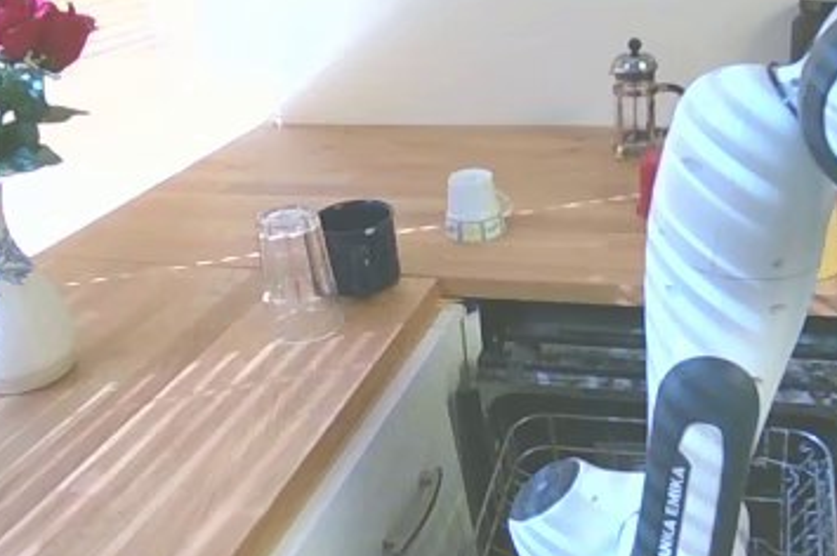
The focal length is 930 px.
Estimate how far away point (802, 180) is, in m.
0.561
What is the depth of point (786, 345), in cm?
59.1
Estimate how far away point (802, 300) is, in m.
0.600
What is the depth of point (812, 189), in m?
0.566
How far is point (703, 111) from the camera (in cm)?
57.3
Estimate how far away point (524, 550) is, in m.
0.718
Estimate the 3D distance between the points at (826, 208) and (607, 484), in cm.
27.6
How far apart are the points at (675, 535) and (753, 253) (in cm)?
18.8
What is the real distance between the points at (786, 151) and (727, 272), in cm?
8.2
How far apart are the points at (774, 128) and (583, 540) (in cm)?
34.5
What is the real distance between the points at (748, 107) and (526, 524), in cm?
35.7
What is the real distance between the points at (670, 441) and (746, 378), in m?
0.063
